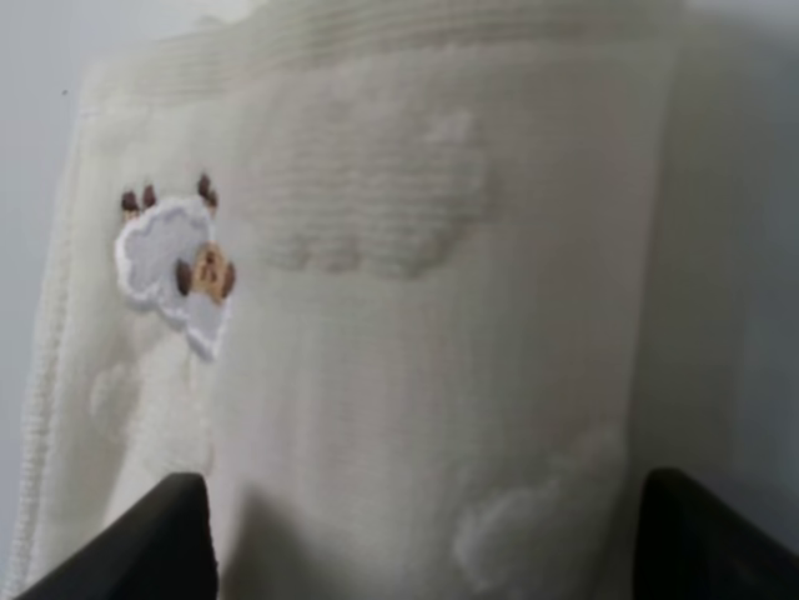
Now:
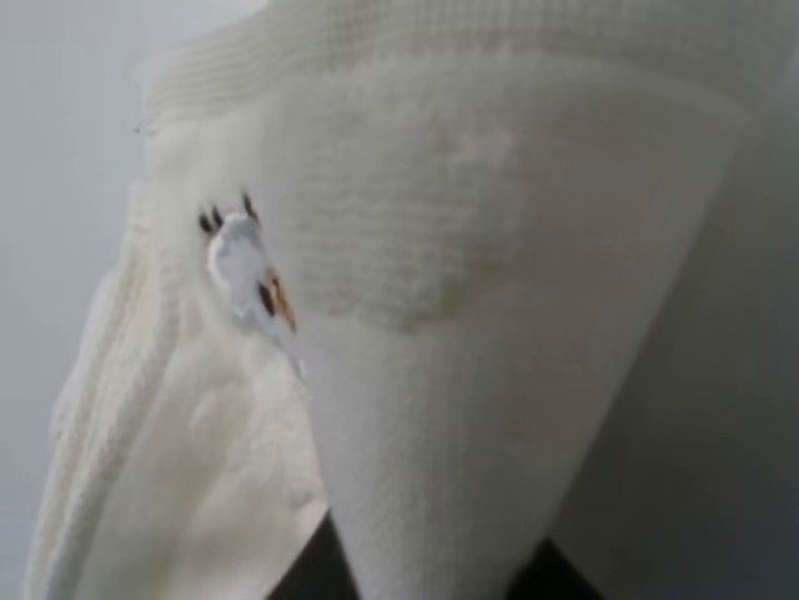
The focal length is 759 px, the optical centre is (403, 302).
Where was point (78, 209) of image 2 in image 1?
out of view
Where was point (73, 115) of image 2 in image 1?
out of view
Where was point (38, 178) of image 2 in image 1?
out of view
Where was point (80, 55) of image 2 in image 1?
out of view
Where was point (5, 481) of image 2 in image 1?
out of view
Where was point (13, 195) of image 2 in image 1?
out of view
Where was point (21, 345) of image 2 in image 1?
out of view
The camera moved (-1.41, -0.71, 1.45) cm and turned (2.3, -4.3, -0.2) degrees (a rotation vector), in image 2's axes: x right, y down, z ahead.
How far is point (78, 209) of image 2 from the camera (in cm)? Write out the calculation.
In image 1: out of view, so can't triangulate
Depth by eye ≈ 24.7 cm
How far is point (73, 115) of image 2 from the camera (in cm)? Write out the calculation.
In image 1: out of view, so can't triangulate
Depth by eye ≈ 24.8 cm
